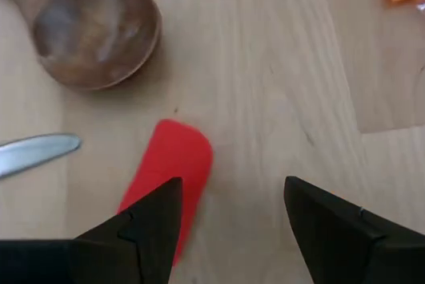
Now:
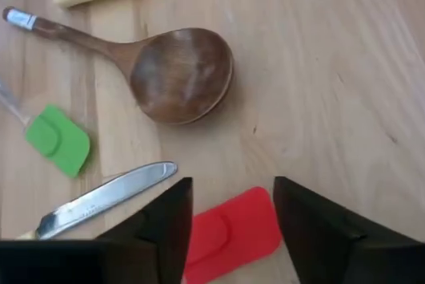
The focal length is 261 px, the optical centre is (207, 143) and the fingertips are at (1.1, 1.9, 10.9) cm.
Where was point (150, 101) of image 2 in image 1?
[53, 57]
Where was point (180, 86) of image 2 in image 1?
[93, 45]
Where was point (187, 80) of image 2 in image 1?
[103, 40]
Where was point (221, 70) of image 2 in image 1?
[144, 35]
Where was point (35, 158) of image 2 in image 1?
out of view
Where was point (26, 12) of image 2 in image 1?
out of view
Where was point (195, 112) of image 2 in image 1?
[107, 79]
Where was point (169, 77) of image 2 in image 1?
[81, 33]
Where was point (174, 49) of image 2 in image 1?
[93, 1]
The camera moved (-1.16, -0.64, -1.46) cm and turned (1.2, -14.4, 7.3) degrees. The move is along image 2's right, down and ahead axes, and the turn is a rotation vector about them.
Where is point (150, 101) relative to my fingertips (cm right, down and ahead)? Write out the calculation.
Same point in image 1: (53, 57)
Lens distortion: small
Corrected for the turn = (53, 57) rotated by (-1.2, 14.4, -7.3) degrees = (124, 86)
Parallax in x = 124 - 150 = -26 px
Pixels from centre = 124 - 207 = -83 px
Depth = (focal length × move right - pixels from centre × move ahead) / parallax = (261 × (-1.16) - (-83) × (-1.46)) / (-26) = (-302.76 - 121.18) / (-26) = -423.94 / (-26) = 16.3 cm
Right of the camera = (x - centre x) × depth / focal length = (150 - 207) × 16.3 / 261 = -3.6 cm
Down from the camera = (y - centre y) × depth / focal length = (101 - 143) × 16.3 / 261 = -2.6 cm
Offset = (right, down, depth) - fingertips = (-3.6, -2.6, 16.3) - (1.1, 1.9, 10.9) = (-4.7, -4.5, 5.4) cm
Between the fingers? no
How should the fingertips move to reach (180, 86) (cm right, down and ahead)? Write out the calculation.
Same point in image 1: (93, 45)
Lens distortion: small
Corrected for the turn = (93, 45) rotated by (-1.2, 14.4, -7.3) degrees = (155, 68)
Parallax in x = 155 - 180 = -25 px
Pixels from centre = 155 - 207 = -52 px
Depth = (focal length × move right - pixels from centre × move ahead) / parallax = (261 × (-1.16) - (-52) × (-1.46)) / (-25) = (-302.76 - 75.92) / (-25) = -378.68 / (-25) = 15.1 cm
Right of the camera = (x - centre x) × depth / focal length = (180 - 207) × 15.1 / 261 = -1.6 cm
Down from the camera = (y - centre y) × depth / focal length = (86 - 143) × 15.1 / 261 = -3.3 cm
Offset = (right, down, depth) - fingertips = (-1.6, -3.3, 15.1) - (1.1, 1.9, 10.9) = (-2.7, -5.2, 4.2) cm
Between the fingers? no
